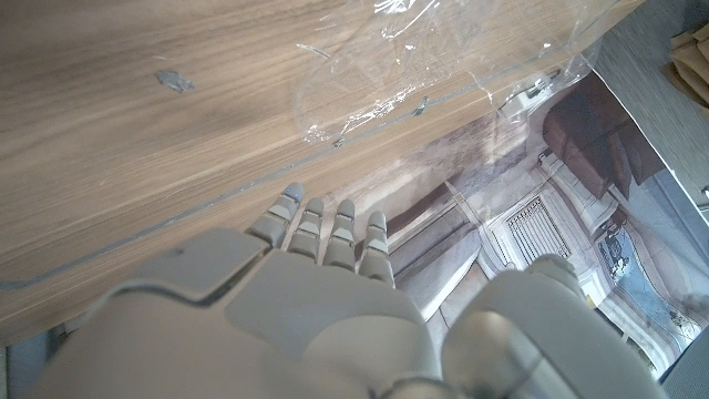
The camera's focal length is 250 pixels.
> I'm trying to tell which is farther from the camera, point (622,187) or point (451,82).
point (622,187)
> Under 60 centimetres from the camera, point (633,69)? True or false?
false
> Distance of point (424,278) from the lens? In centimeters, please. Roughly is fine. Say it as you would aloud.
sixty-two centimetres
